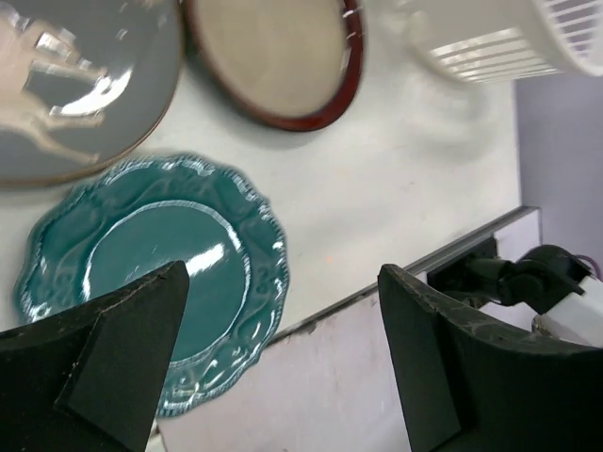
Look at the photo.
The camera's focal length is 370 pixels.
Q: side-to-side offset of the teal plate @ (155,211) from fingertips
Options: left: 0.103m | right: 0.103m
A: left: 0.103m
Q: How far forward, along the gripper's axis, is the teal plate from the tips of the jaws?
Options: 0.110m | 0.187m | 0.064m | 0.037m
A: 0.110m
